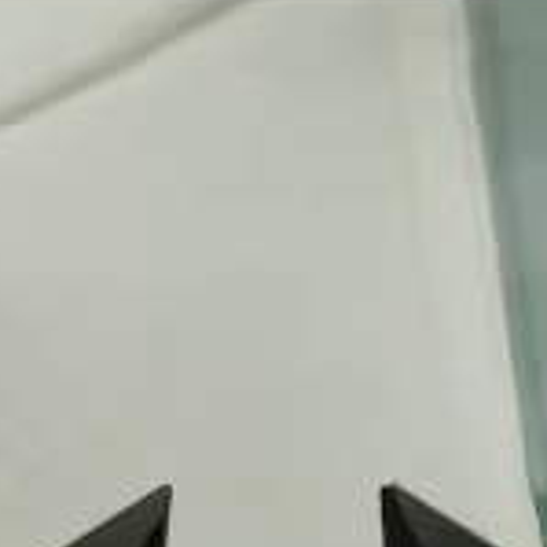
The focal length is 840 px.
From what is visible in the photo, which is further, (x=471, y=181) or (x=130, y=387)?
(x=130, y=387)

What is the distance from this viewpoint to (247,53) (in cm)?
31.8

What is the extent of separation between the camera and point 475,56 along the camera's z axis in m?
0.272

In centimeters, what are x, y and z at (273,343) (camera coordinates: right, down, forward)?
(0.0, 2.8, 33.6)

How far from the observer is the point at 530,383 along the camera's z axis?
0.916ft

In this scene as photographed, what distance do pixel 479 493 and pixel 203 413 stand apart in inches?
4.91

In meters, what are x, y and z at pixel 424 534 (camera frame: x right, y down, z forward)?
(0.029, 0.051, 0.161)

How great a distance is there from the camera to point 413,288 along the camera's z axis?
0.978 ft

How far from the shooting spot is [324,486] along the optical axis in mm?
332

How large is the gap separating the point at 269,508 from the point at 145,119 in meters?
0.170

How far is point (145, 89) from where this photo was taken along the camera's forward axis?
35.0cm

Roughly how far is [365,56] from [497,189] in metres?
0.064

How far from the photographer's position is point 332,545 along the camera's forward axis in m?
0.333

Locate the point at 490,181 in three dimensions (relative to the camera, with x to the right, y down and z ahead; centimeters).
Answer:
(7.0, -3.0, 27.7)

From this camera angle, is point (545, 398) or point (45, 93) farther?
point (45, 93)

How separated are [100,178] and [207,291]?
2.81 inches

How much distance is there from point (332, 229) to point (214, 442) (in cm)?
11.2

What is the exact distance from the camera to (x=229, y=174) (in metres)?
0.333

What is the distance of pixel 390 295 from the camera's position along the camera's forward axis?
0.995 ft

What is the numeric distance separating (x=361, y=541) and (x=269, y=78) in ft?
0.593
